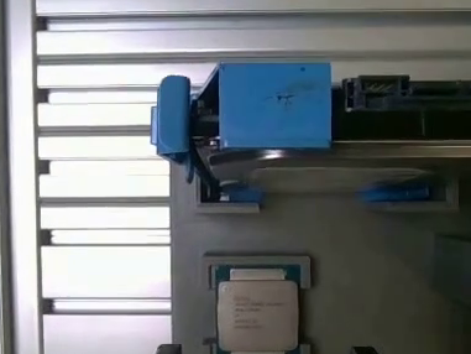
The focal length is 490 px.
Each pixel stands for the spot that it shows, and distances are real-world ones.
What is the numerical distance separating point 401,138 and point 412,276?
16.6 centimetres

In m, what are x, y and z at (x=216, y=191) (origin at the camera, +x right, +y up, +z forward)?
(-0.010, -0.008, 0.250)

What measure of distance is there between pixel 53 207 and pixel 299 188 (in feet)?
0.454

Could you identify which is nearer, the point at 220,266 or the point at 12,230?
the point at 220,266

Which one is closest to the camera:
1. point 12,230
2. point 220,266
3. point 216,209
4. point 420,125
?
point 420,125

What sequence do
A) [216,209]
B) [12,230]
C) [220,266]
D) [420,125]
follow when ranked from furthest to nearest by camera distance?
[12,230] > [220,266] > [216,209] > [420,125]

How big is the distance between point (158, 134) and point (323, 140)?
3.7 cm

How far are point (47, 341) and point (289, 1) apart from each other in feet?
0.769

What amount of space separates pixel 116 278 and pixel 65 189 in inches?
2.30

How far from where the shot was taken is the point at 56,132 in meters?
0.275

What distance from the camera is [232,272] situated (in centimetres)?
25.2

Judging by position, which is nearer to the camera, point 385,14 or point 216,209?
point 216,209

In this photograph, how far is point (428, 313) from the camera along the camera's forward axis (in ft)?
0.854

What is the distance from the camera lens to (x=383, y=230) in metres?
0.263

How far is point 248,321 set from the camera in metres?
0.248

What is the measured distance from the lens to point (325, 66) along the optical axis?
0.376ft

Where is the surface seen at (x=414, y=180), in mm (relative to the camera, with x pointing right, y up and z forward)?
(79, -2, 217)

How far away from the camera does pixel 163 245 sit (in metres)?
0.271

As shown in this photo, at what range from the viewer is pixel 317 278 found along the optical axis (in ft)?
0.860

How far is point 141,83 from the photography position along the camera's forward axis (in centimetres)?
27.6

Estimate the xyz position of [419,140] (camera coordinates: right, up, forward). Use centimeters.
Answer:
(4.4, 0.9, 11.9)

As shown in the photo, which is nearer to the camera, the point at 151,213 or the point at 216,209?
the point at 216,209

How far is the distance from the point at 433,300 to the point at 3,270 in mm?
241
